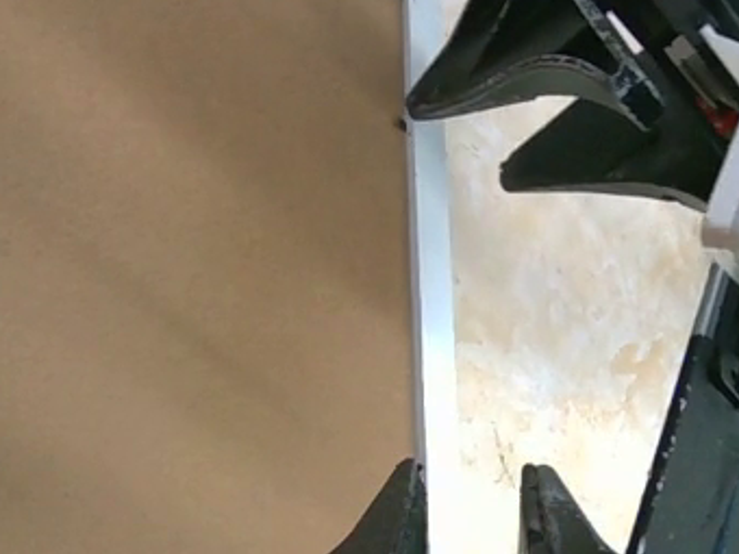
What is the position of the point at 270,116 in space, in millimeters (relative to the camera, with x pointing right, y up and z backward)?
(-34, 57, -352)

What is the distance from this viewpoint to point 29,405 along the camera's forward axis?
0.907ft

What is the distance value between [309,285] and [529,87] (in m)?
0.105

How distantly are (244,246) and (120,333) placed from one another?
5.5 cm

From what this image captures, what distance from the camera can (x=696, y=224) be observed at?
0.558 metres

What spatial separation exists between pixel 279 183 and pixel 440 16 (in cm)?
12.3

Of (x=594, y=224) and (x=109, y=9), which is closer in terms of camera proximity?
(x=109, y=9)

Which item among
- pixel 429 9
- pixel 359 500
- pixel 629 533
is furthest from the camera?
pixel 629 533

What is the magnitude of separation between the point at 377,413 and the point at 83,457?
11.2 cm

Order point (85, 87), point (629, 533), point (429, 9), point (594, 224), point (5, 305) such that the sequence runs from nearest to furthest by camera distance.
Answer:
point (5, 305) < point (85, 87) < point (429, 9) < point (629, 533) < point (594, 224)

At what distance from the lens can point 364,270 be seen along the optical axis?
363mm

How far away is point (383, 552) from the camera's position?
0.352 feet

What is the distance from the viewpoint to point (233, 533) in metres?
0.306

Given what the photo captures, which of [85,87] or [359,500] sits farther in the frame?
[359,500]

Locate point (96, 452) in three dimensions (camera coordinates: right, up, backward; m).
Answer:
(-0.080, -0.053, -0.285)

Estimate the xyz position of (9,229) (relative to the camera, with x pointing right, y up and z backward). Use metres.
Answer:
(-0.103, 0.013, -0.286)

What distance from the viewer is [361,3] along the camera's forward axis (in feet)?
1.290

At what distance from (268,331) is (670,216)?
0.302 meters

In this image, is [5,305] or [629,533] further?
[629,533]

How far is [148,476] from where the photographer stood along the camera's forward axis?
0.293 meters

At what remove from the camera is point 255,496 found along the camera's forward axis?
0.314m

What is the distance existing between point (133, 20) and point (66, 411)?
5.14 inches

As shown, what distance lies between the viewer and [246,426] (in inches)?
12.53
